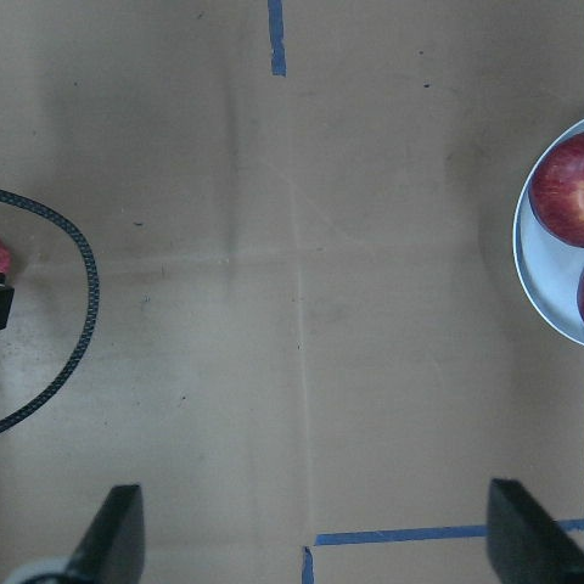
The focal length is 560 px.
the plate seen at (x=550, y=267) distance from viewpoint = 17 inches.
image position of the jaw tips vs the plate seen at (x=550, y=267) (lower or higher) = Lower.
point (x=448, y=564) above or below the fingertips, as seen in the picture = Below.
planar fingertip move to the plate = Right 8 inches, then up 2 inches.
